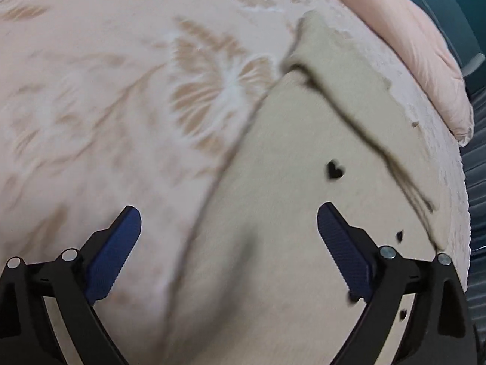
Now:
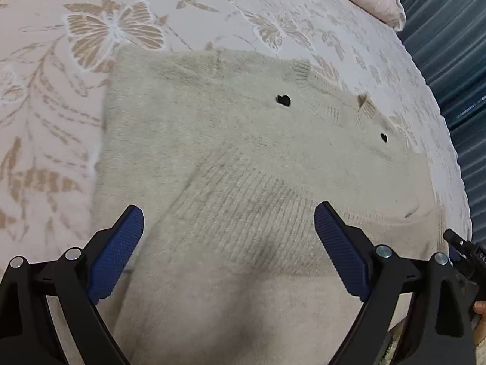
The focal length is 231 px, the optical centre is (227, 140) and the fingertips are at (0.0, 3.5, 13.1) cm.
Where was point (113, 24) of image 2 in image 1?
[231, 79]
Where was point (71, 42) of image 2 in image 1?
[173, 83]
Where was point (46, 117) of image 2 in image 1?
[112, 195]
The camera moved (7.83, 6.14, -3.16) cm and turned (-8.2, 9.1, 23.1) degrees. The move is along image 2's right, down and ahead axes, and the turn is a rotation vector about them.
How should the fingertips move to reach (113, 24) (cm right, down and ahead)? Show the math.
In image 1: (231, 79)
Lens distortion: too large to triangulate
Estimated depth ≈ 22.0 cm
Right of the camera ≈ -13.2 cm
Down from the camera ≈ -13.4 cm
Offset = (right, down, depth) - fingertips = (-13.2, -13.4, 22.0) - (0.0, 3.5, 13.1) = (-13.2, -16.9, 8.9) cm
Between the fingers? no
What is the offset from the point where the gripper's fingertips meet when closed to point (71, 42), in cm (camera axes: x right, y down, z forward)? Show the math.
In image 1: (173, 83)
Lens distortion: too large to triangulate
Estimated depth ≈ 18.5 cm
Right of the camera ≈ -16.3 cm
Down from the camera ≈ -10.2 cm
Offset = (right, down, depth) - fingertips = (-16.3, -10.2, 18.5) - (0.0, 3.5, 13.1) = (-16.3, -13.7, 5.4) cm
Between the fingers? no
